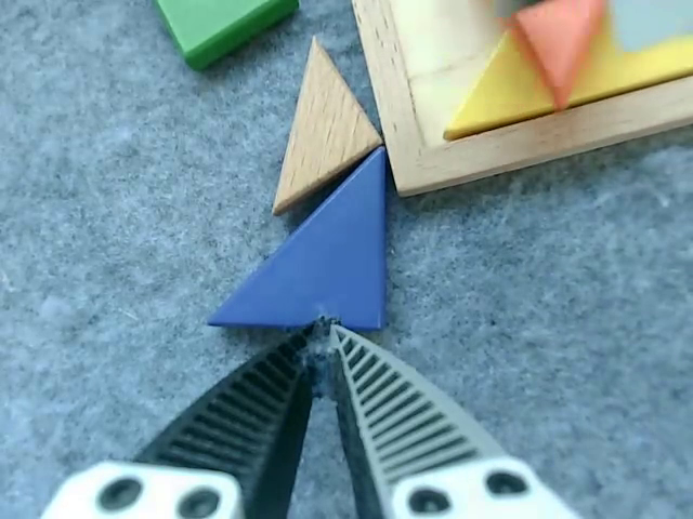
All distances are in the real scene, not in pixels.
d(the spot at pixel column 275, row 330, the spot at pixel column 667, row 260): 100 mm
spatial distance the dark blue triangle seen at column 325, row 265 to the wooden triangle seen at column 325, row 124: 36 mm
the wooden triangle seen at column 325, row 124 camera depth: 125 mm
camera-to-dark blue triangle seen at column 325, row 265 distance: 122 mm
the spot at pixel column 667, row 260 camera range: 119 mm
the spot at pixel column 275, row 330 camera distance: 133 mm
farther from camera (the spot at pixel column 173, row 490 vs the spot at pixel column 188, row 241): the spot at pixel column 188, row 241
